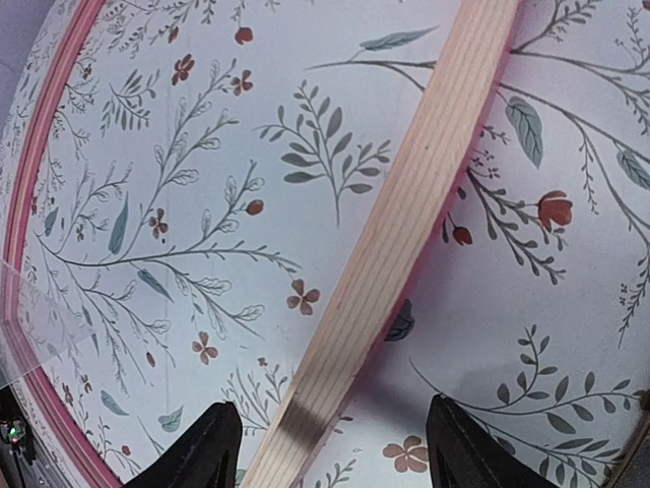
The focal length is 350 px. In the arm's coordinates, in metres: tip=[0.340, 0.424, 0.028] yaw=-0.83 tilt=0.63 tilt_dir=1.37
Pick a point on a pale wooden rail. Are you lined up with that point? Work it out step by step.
Pale wooden rail: pixel (437, 144)
Going straight down, the gripper lands at: (341, 409)
Gap right in the picture ≈ 0.032 m
Gap up in the picture ≈ 0.078 m
Picture right, in the arm's axes = (cos(yaw), sin(yaw)) = (cos(-0.83), sin(-0.83)) = (0.675, -0.738)
Picture up, in the arm's axes = (-sin(yaw), cos(yaw)) = (0.738, 0.675)
Move = gap right × picture right + gap up × picture up = 0.032 × (0.675, -0.738) + 0.078 × (0.738, 0.675) = (0.079, 0.029) m
New position = tip + move = (0.340, 0.424) + (0.079, 0.029) = (0.419, 0.453) m
Distance to move = √(0.079² + 0.029²) = 0.084 m
Lined up (within 0.02 m)? 0.084 ≥ 0.02, so no
